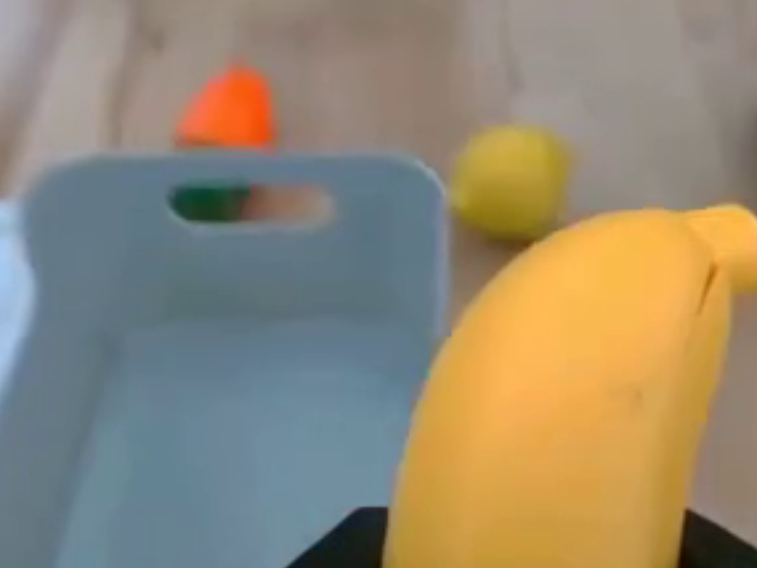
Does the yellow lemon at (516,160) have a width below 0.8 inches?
No
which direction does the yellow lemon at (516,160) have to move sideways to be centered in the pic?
Left
